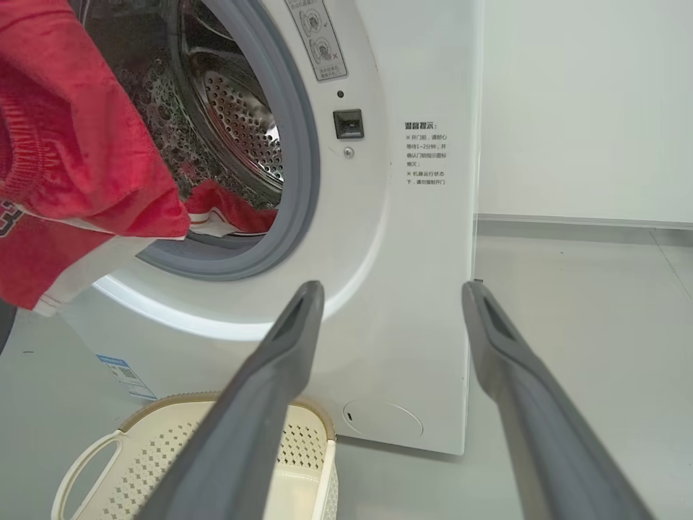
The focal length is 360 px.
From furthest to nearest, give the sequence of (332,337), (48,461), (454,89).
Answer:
(48,461) > (332,337) > (454,89)

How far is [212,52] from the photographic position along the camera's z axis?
0.612 m

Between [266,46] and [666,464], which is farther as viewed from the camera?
[666,464]

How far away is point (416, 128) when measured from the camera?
23.0cm

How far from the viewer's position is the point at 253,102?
0.654 metres

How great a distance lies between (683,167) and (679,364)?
42.3cm

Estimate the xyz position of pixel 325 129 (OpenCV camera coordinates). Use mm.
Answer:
(-16, -98, 269)

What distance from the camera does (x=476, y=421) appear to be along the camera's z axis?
0.521m

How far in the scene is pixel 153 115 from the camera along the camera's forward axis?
59.0 centimetres

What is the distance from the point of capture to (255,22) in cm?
23.7

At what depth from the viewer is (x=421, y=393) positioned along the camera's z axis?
398mm

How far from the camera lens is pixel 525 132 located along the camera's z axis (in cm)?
73.9

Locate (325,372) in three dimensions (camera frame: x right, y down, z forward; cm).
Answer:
(-2.5, 13.3, 42.5)

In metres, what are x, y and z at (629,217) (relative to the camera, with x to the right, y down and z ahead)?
(0.666, -0.100, 0.773)

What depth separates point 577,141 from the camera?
2.339ft

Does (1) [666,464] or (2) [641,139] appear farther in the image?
(2) [641,139]

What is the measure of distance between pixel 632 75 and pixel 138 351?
96.6cm

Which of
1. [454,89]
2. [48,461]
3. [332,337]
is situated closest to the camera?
[454,89]

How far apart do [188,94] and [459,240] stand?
595mm

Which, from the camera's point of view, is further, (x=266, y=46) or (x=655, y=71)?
(x=655, y=71)

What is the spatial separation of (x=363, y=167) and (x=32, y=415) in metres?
0.796

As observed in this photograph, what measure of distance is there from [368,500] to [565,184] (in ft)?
2.470

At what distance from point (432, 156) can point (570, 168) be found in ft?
2.277
